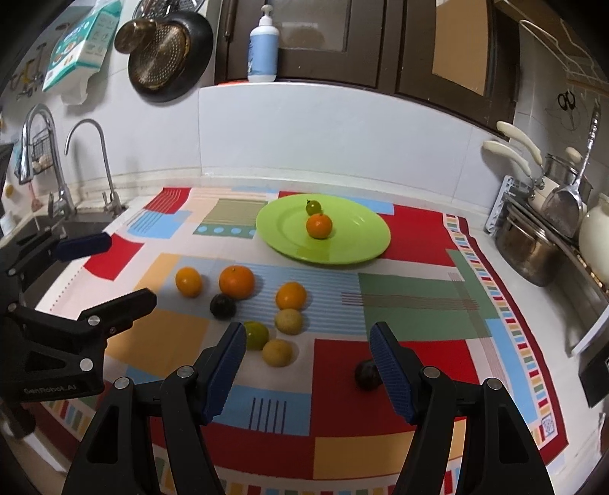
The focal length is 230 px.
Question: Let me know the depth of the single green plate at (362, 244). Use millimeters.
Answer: 349 mm.

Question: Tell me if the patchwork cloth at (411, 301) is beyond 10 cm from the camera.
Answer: Yes.

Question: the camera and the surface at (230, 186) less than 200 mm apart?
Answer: No.

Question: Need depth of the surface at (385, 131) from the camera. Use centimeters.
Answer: 39.1 cm.

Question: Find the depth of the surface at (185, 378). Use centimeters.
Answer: 6.7 cm.

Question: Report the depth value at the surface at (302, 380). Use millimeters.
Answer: 188 mm.

